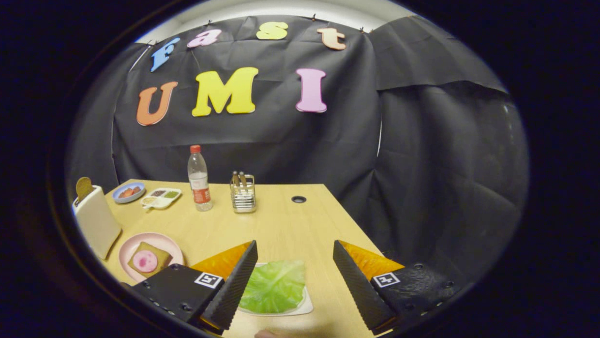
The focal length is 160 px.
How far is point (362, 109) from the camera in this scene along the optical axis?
775 mm

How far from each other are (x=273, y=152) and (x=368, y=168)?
1.821 ft

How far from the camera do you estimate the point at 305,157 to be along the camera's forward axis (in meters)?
0.858

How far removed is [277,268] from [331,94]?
89.7 cm

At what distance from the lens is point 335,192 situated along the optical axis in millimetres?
918

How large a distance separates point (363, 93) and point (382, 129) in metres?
0.263

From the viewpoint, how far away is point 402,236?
57.9cm

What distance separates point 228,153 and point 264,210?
1.476ft

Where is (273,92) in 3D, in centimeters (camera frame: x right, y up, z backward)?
(-14.2, 46.6, -72.3)

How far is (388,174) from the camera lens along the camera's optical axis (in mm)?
736

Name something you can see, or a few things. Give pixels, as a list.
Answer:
- wire holder (243,193)
- pink plate (129,246)
- white toaster (97,221)
- water bottle (199,179)
- blue dish (128,192)
- white divided tray (161,196)

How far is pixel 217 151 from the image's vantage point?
737mm

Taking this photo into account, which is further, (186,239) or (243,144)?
(243,144)

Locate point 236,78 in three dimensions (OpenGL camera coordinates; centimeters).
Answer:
(-34.5, 57.1, -65.5)

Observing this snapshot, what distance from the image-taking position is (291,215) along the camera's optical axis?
0.473 m

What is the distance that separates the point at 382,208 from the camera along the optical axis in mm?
753

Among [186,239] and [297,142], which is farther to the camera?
[297,142]

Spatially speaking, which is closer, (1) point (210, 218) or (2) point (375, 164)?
(1) point (210, 218)
